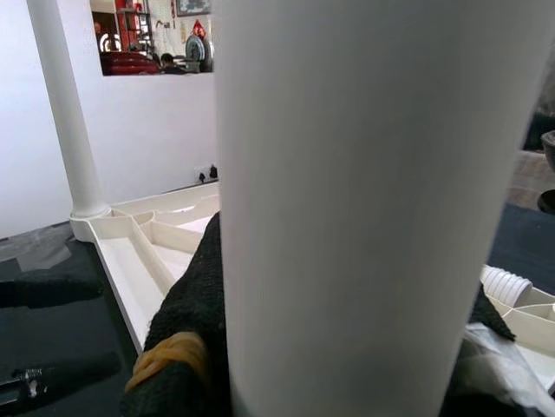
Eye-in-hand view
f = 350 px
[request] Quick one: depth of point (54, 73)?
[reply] 42.2cm
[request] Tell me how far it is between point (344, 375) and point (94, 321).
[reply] 35.6cm
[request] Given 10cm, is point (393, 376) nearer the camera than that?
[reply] Yep
